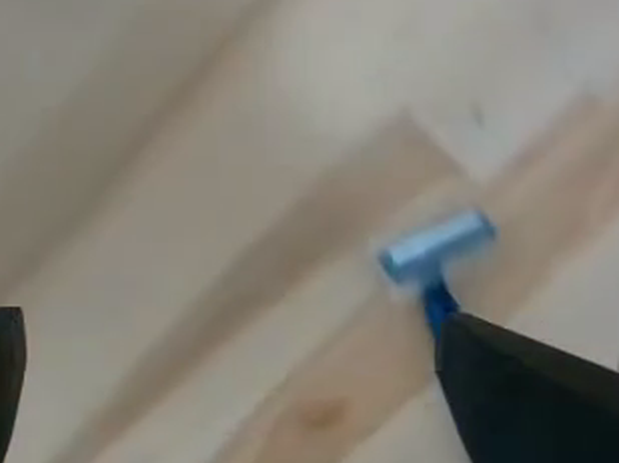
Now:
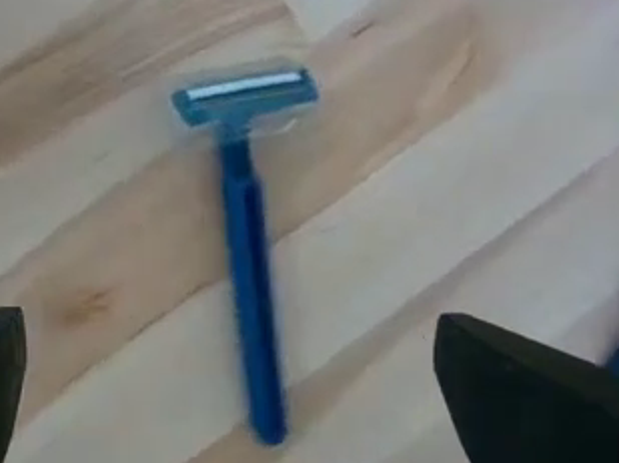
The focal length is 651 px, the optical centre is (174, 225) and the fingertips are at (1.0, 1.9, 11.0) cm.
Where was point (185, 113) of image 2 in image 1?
[390, 268]
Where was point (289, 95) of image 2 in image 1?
[472, 239]
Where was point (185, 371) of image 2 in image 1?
[412, 459]
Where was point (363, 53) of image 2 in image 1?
[529, 185]
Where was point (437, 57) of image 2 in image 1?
[594, 173]
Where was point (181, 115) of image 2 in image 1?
[386, 271]
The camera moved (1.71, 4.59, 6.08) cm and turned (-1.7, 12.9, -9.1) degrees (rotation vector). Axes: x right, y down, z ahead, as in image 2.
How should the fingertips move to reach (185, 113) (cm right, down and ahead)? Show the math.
Match in image 1: (390, 268)
Lens distortion: small
Corrected for the turn = (390, 268) rotated by (1.7, -12.9, 9.1) degrees = (229, 268)
Disparity in y = 268 - 113 = 155 px
Pixels from centre = 268 - 225 = 43 px
Depth = (focal length * move down - pixels from centre * move ahead) / disparity = (651 * 4.59 - 43 * 6.08) / 155 = (2988.09 - 261.44) / 155 = 2726.65 / 155 = 17.6 cm
Right of the camera = (x - centre x) * depth / focal length = (185 - 174) * 17.6 / 651 = 0.3 cm
Down from the camera = (y - centre y) * depth / focal length = (113 - 225) * 17.6 / 651 = -3.0 cm
Offset = (right, down, depth) - fingertips = (0.3, -3.0, 17.6) - (1.0, 1.9, 11.0) = (-0.7, -4.9, 6.6) cm
Between the fingers? no
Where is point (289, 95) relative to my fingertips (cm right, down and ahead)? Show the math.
Match in image 1: (472, 239)
Lens distortion: small
Corrected for the turn = (472, 239) rotated by (1.7, -12.9, 9.1) degrees = (305, 252)
Disparity in y = 252 - 95 = 157 px
Pixels from centre = 252 - 225 = 27 px
Depth = (focal length * move down - pixels from centre * move ahead) / disparity = (651 * 4.59 - 27 * 6.08) / 157 = (2988.09 - 164.16) / 157 = 2823.93 / 157 = 18.0 cm
Right of the camera = (x - centre x) * depth / focal length = (289 - 174) * 18.0 / 651 = 3.2 cm
Down from the camera = (y - centre y) * depth / focal length = (95 - 225) * 18.0 / 651 = -3.6 cm
Offset = (right, down, depth) - fingertips = (3.2, -3.6, 18.0) - (1.0, 1.9, 11.0) = (2.2, -5.5, 7.0) cm
Between the fingers? no
